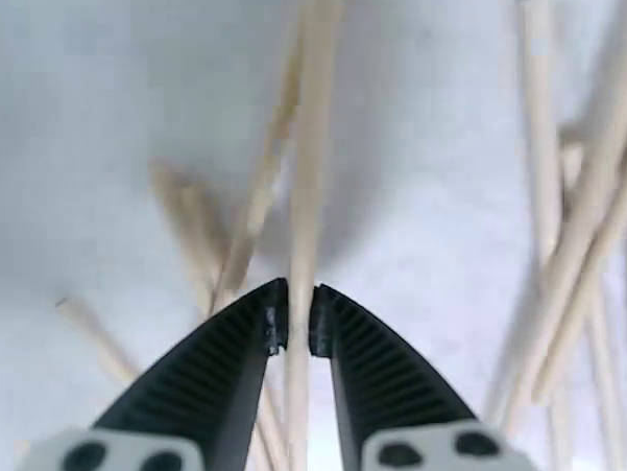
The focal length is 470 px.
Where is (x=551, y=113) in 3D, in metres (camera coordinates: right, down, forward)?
(0.056, -0.029, 0.110)

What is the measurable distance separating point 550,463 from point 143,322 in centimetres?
14.8

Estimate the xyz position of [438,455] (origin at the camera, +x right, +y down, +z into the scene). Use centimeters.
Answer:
(2.0, 3.5, 7.4)

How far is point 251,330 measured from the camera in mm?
111

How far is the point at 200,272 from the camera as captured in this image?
13.4 cm

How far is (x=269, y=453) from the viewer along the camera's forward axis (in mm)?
166

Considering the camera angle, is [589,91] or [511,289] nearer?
[589,91]

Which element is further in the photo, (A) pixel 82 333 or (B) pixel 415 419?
(A) pixel 82 333

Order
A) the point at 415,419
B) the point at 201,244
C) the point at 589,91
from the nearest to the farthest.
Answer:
the point at 415,419, the point at 589,91, the point at 201,244

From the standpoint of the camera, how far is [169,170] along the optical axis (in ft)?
0.395

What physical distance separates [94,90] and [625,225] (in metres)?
0.137

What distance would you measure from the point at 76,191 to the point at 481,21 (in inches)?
4.17

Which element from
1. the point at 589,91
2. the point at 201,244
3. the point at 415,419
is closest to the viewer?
the point at 415,419

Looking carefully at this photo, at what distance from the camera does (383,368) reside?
0.100m

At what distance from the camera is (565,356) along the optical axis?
14.2cm

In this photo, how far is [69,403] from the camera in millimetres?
161

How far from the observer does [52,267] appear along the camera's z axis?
13.5 centimetres

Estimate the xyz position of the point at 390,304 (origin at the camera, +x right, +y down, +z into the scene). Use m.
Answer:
(0.023, 0.020, 0.137)

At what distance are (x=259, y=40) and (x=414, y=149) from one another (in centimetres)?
4.4

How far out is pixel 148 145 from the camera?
11.7 cm

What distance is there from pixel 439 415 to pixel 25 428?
152 mm

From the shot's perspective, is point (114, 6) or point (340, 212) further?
point (340, 212)

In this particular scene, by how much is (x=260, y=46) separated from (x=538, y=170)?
0.241 feet
